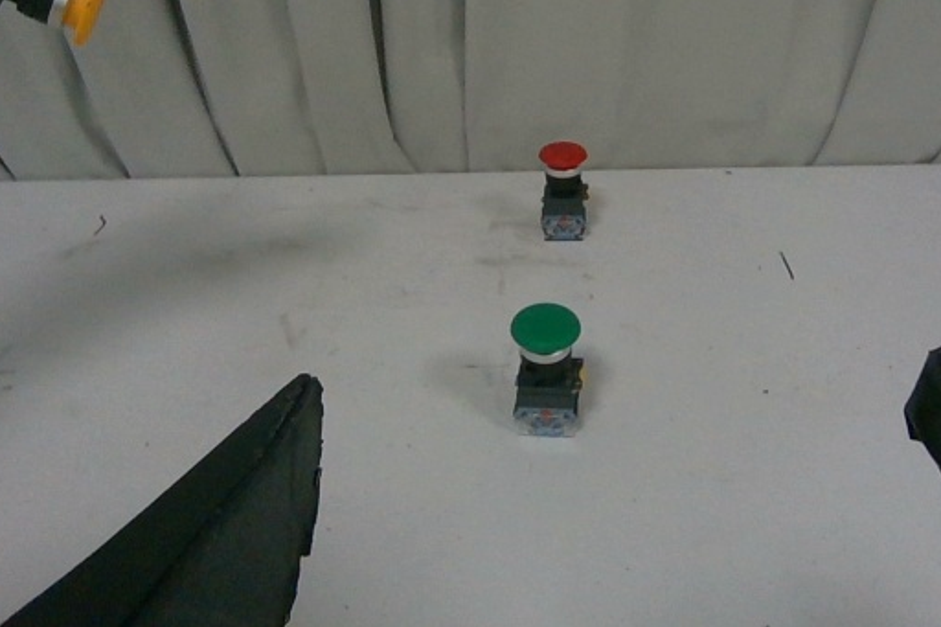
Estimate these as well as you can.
Prompt: If I exchange the positions of the green button at [546, 328] and the round cap at [85, 0], which way does the green button at [546, 328] travel in this photo, left or right?
[A] right
[B] left
Response: B

Prompt: Would moving the round cap at [85, 0] rightward in the camera view bring it horizontally closer to the green button at [546, 328]?
[A] yes
[B] no
Response: A

Prompt: A scan reads the image's pixels row by row starting from the top. Which does it reach first, the round cap at [85, 0] or the green button at [546, 328]?
[A] the green button
[B] the round cap
Response: B

